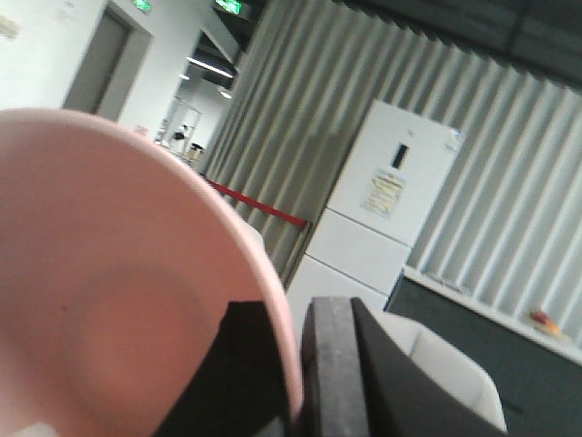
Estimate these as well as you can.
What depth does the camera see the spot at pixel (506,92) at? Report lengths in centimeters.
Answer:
approx. 339.2 centimeters
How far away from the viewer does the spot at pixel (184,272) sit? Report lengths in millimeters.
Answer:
approx. 152 millimeters
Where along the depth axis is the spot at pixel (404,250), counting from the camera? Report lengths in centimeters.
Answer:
approx. 285.2 centimeters
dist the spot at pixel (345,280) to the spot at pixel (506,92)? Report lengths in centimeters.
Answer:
approx. 180.0 centimeters
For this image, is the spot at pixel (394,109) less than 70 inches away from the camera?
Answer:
no
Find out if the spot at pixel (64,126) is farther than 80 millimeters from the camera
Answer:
yes
